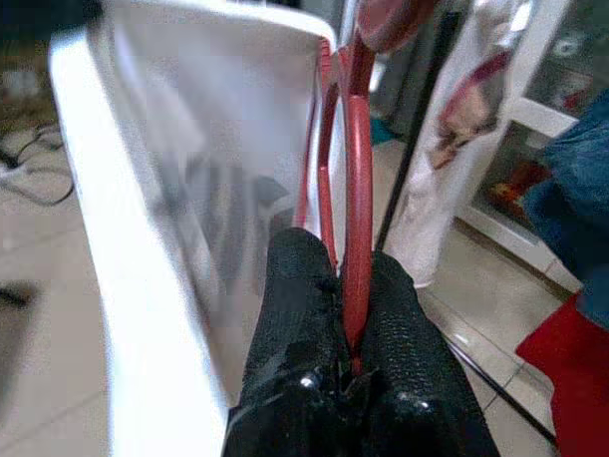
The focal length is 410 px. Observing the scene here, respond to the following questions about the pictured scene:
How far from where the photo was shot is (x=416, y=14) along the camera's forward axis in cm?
6.1

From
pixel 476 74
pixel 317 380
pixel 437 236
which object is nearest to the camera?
pixel 317 380

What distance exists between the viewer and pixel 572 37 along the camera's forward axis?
97.7 cm

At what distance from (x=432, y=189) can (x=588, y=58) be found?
66.1 cm

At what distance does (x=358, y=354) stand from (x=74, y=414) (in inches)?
38.07

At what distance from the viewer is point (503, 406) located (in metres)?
0.912

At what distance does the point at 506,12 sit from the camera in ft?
1.554

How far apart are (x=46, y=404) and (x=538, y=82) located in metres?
1.353

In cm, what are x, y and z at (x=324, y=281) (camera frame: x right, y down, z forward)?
(0.4, 1.0, 7.3)

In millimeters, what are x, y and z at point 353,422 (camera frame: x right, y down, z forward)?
(7, 28, 58)

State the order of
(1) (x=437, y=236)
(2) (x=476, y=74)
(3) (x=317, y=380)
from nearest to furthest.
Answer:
(3) (x=317, y=380), (2) (x=476, y=74), (1) (x=437, y=236)

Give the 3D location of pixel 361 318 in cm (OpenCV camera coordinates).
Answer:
(0.9, 1.5, 6.7)

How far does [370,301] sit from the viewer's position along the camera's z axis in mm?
69

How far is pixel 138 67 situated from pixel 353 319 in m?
0.258

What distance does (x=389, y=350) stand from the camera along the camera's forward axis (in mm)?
61

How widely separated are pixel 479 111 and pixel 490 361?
0.733 meters

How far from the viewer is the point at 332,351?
0.060m

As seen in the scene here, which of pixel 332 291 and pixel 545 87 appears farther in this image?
pixel 545 87

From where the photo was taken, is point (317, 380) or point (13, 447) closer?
point (317, 380)

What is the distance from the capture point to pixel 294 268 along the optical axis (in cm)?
7.6

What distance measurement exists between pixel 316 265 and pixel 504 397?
1.038m

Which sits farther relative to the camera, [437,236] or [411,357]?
[437,236]

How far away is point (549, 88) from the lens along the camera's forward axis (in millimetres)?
1017
